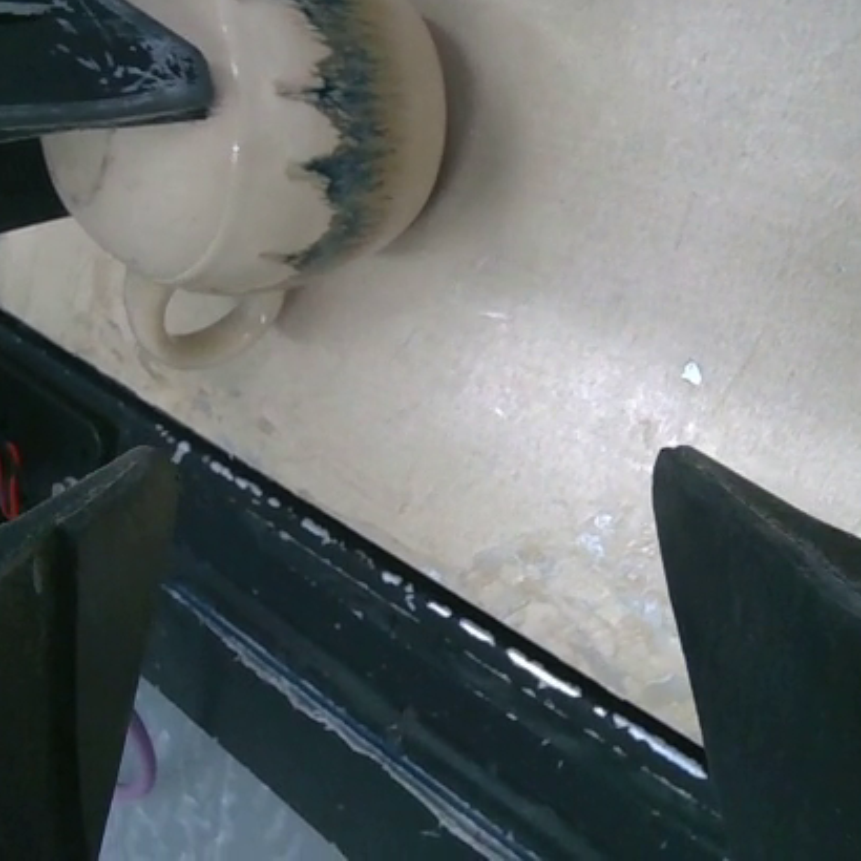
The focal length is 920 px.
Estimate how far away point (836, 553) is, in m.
0.097
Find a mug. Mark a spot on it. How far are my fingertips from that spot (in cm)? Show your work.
Where the fingertips would meet: pixel (412, 465), depth ~ 15.0 cm
Mug: pixel (236, 200), depth ~ 20.9 cm
Forward = object depth - fingertip depth = 20.9 - 15.0 = 5.9 cm
Right of the fingertips ~ -4.1 cm
Down from the fingertips ~ -5.5 cm
Total distance = sqrt(forward**2 + right**2 + down**2) = sqrt(5.9**2 + (-4.1)**2 + (-5.5)**2) = 9.0 cm
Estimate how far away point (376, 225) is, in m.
0.242
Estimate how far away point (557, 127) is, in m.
0.254
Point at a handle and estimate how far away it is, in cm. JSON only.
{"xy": [211, 345], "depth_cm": 33.1}
